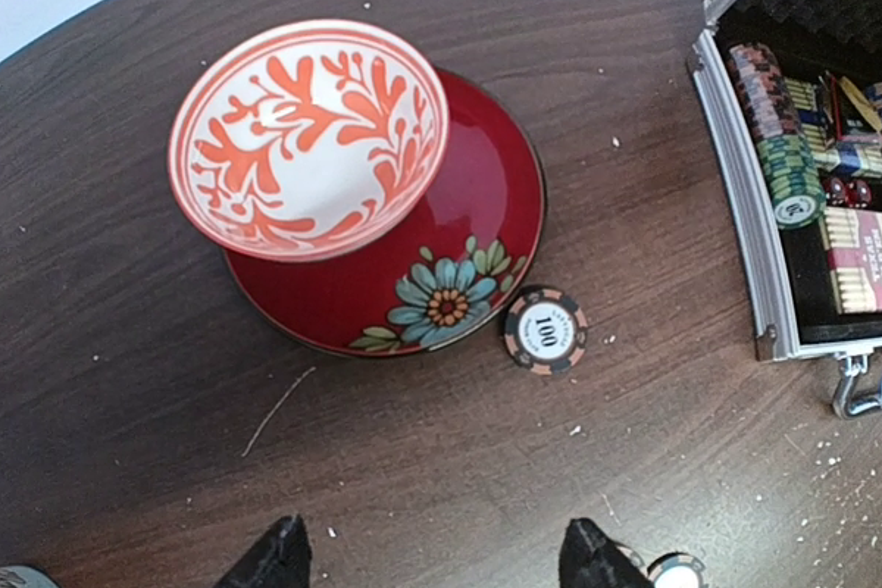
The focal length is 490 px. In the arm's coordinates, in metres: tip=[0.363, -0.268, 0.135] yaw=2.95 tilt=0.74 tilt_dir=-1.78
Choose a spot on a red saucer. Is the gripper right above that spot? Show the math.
Red saucer: pixel (421, 288)
Spot straight below the gripper: (428, 492)
Gap right in the picture ≈ -0.004 m
Gap up in the picture ≈ 0.092 m
Picture right, in the arm's axes = (cos(yaw), sin(yaw)) = (cos(2.95), sin(2.95)) = (-0.982, 0.190)
Picture up, in the arm's axes = (-sin(yaw), cos(yaw)) = (-0.190, -0.982)
Move = gap right · picture right + gap up · picture up = -0.004 · (-0.982, 0.190) + 0.092 · (-0.190, -0.982) = (-0.014, -0.091) m
Goal = tip + move = (0.363, -0.268) + (-0.014, -0.091) = (0.349, -0.359) m
Length of the move = √((-0.014)² + (-0.091)²) = 0.092 m
Lined up (within 0.02 m)? 0.092 ≥ 0.02, so no
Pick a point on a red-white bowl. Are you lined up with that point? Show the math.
Red-white bowl: pixel (309, 135)
Spot straight below the gripper: (428, 492)
Gap right in the picture ≈ -0.059 m
Gap up in the picture ≈ 0.163 m
Picture right, in the arm's axes = (cos(yaw), sin(yaw)) = (cos(2.95), sin(2.95)) = (-0.982, 0.190)
Picture up, in the arm's axes = (-sin(yaw), cos(yaw)) = (-0.190, -0.982)
Move = gap right · picture right + gap up · picture up = -0.059 · (-0.982, 0.190) + 0.163 · (-0.190, -0.982) = (0.027, -0.171) m
Goal = tip + move = (0.363, -0.268) + (0.027, -0.171) = (0.390, -0.439) m
Length of the move = √(0.027² + (-0.171)²) = 0.173 m
Lined up (within 0.02 m)? 0.173 ≥ 0.02, so no
